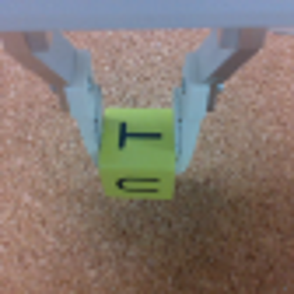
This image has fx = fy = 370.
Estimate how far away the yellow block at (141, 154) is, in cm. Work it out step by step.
Real size: about 3.7 cm
Endpoints: (99, 154), (173, 154)
Size in pixels = 173 - 99 = 74 px
Distance from the camera = focal length * real size / size in pixels = 370 * 3.7 / 74 = 18.5 cm
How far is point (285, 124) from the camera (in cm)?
24.9
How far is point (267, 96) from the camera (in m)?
0.263
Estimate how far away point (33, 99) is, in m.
0.272
